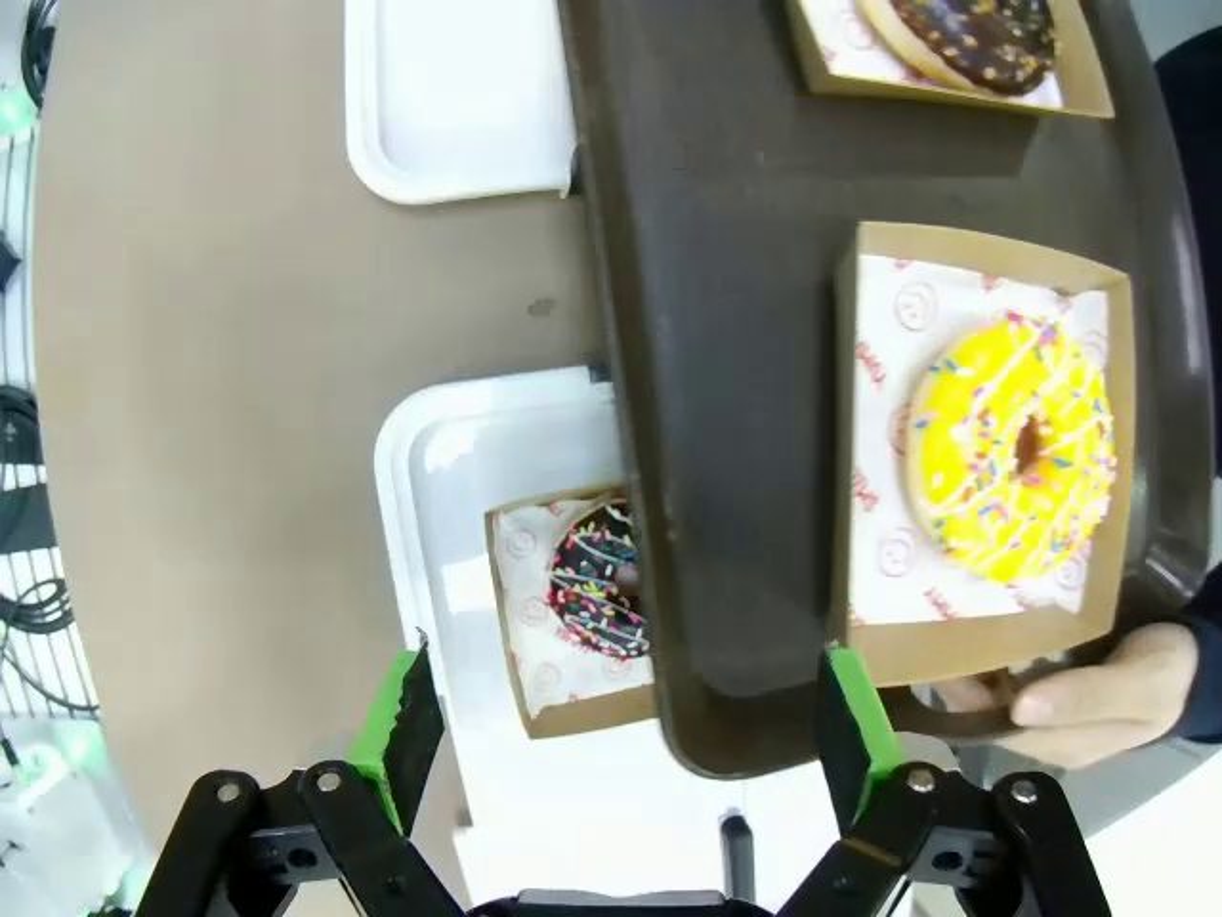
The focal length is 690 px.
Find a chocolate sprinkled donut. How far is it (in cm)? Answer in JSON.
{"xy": [600, 616], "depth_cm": 38.4}
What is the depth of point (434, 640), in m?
0.390
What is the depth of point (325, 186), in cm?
37.2
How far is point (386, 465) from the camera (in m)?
0.370
